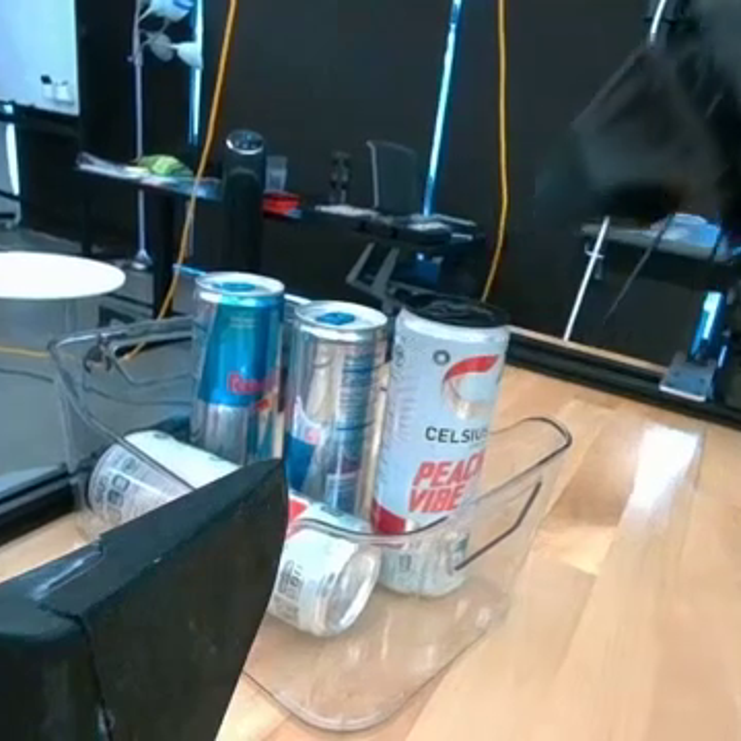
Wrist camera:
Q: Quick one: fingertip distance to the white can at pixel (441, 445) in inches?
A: Roughly 9 in.
